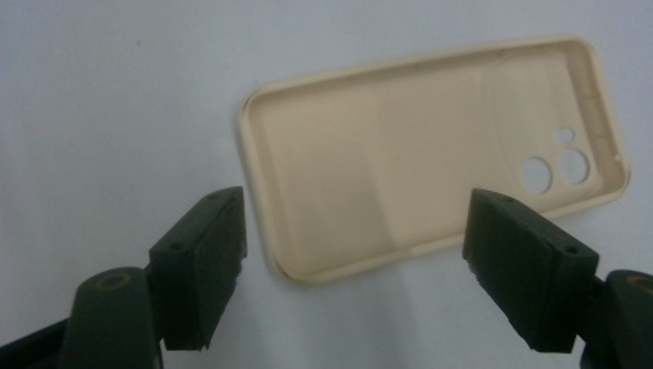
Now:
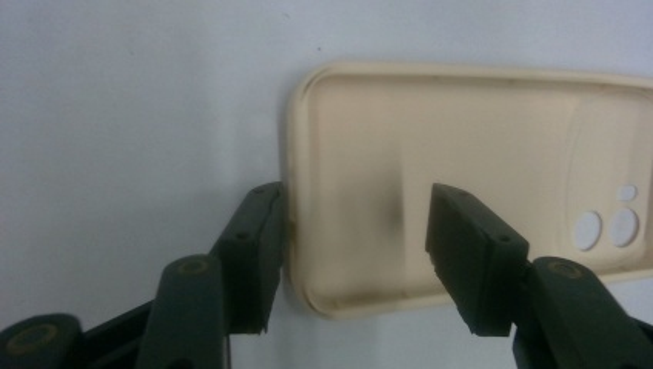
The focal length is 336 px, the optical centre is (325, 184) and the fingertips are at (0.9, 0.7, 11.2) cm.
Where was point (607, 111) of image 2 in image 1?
[513, 72]
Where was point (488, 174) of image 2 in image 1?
[424, 146]
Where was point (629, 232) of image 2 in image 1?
[581, 169]
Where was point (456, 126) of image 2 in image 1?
[382, 113]
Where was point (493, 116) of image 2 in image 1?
[410, 98]
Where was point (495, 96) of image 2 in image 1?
[406, 82]
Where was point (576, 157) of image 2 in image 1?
[499, 115]
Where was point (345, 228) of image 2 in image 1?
[309, 214]
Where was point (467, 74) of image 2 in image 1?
[376, 70]
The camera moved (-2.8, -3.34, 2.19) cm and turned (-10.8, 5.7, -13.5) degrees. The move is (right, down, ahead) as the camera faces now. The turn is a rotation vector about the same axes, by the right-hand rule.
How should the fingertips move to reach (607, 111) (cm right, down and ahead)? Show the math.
Same point in image 1: (513, 72)
Lens distortion: small
With the camera's turn undone = (513, 72) rotated by (10.8, -5.7, 13.5) degrees = (511, 51)
Parallax in x = 511 - 607 = -96 px
Pixels from centre = 511 - 325 = 186 px
Depth = (focal length * move right - pixels from centre * move ahead) / parallax = (336 * (-2.8) - 186 * 2.19) / (-96) = (-940.8 - 407.34) / (-96) = -1348.14 / (-96) = 14.0 cm
Right of the camera: about 11.9 cm
Down from the camera: about -3.1 cm
From the fingertips = (right, down, depth) - fingertips = (11.9, -3.1, 14.0) - (0.9, 0.7, 11.2) = (11.0, -3.8, 2.8) cm
Between the fingers? no
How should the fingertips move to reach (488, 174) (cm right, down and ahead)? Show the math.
Same point in image 1: (424, 146)
Lens distortion: small
With the camera's turn undone = (424, 146) rotated by (10.8, -5.7, 13.5) degrees = (405, 103)
Parallax in x = 405 - 488 = -83 px
Pixels from centre = 405 - 325 = 80 px
Depth = (focal length * move right - pixels from centre * move ahead) / parallax = (336 * (-2.8) - 80 * 2.19) / (-83) = (-940.8 - 175.2) / (-83) = -1116 / (-83) = 13.4 cm
Right of the camera = (x - centre x) * depth / focal length = (488 - 325) * 13.4 / 336 = 6.5 cm
Down from the camera = (y - centre y) * depth / focal length = (174 - 184) * 13.4 / 336 = -0.4 cm
From the fingertips = (right, down, depth) - fingertips = (6.5, -0.4, 13.4) - (0.9, 0.7, 11.2) = (5.6, -1.1, 2.2) cm
Between the fingers? no
